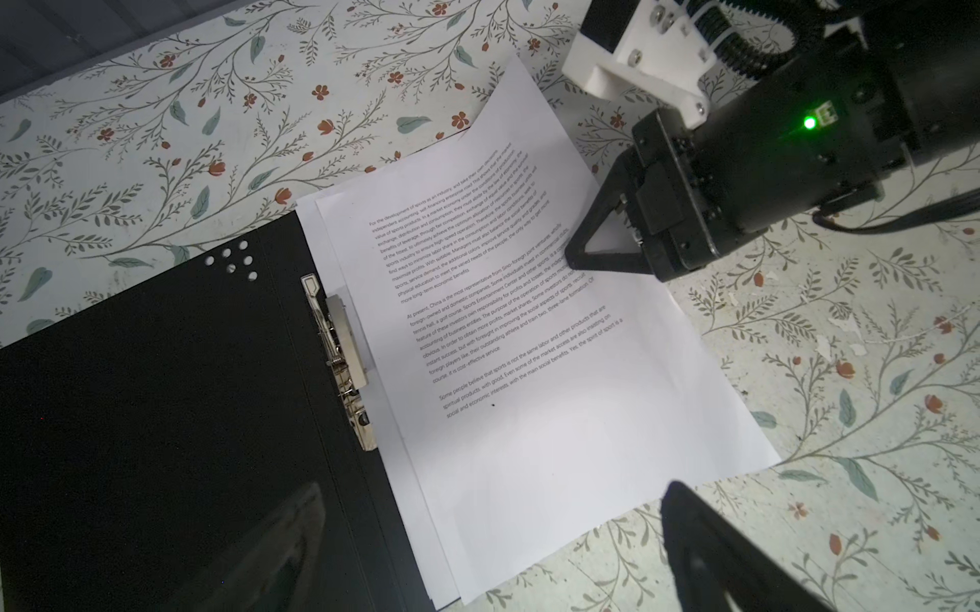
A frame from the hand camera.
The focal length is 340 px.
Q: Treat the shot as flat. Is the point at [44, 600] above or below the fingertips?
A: Below
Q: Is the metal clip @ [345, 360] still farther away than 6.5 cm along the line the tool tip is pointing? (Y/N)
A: Y
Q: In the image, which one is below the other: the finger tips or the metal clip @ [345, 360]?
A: The finger tips
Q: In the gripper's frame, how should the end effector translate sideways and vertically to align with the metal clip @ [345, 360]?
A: Left 10.4 cm, down 5.9 cm
